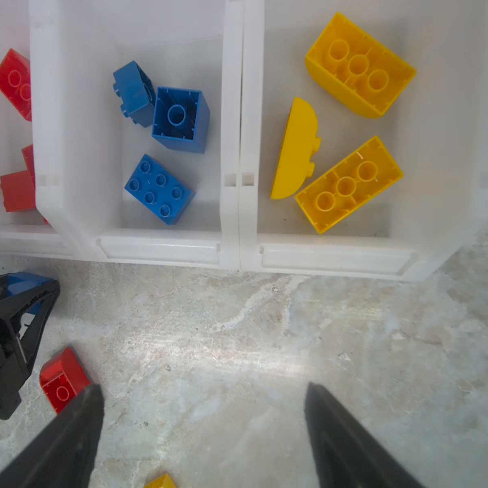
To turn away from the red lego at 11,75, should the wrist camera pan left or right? right
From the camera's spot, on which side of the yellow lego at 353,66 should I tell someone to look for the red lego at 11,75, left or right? left
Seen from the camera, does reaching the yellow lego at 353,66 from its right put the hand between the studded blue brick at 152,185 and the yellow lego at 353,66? no
